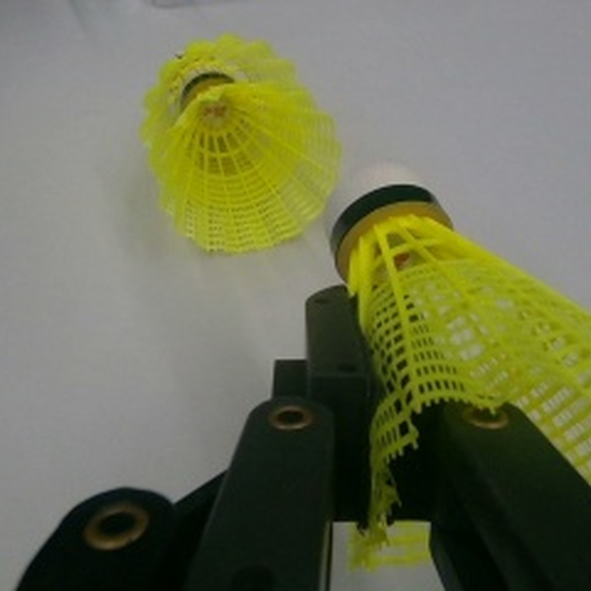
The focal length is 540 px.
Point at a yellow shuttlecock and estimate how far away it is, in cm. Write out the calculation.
Location: (237, 131)
Edge pixels: (212, 42), (270, 243)
Size in the image = sqrt((270 - 212)^2 + (243 - 42)^2) = 209 px
True size ≈ 7.7 cm
Distance from the camera = focal length * true size / size in the image = 540 * 7.7 / 209 = 19.9 cm
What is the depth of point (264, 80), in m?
0.20
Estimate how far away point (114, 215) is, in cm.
20.8
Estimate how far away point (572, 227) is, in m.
0.23
